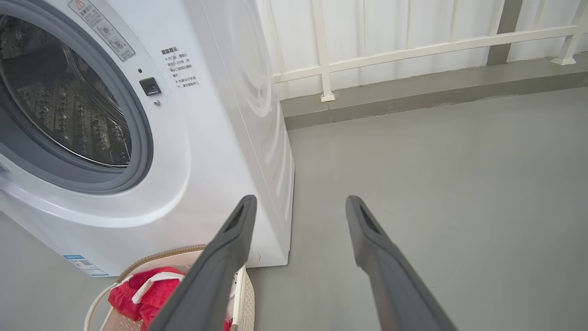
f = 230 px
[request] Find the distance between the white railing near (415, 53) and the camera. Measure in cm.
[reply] 104.0 cm
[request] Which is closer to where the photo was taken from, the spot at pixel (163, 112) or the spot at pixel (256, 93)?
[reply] The spot at pixel (163, 112)
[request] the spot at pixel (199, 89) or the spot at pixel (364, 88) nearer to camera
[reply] The spot at pixel (199, 89)
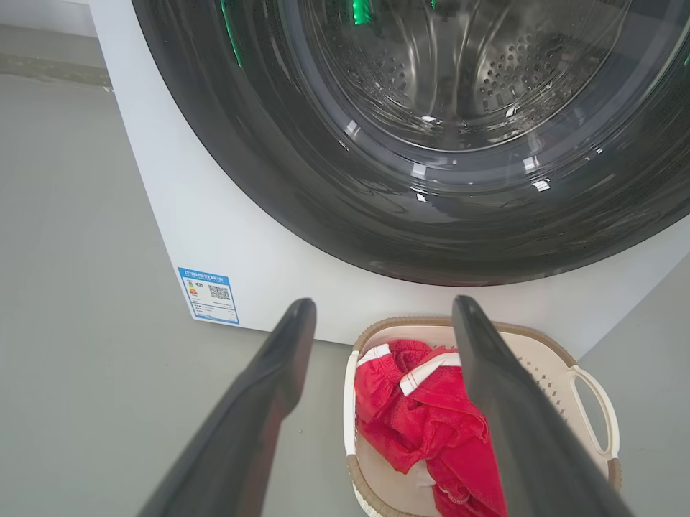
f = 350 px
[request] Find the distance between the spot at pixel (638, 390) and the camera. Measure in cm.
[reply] 54.0 cm
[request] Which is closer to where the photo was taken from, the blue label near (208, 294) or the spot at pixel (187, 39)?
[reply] The spot at pixel (187, 39)
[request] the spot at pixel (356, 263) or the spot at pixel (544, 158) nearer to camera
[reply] The spot at pixel (544, 158)
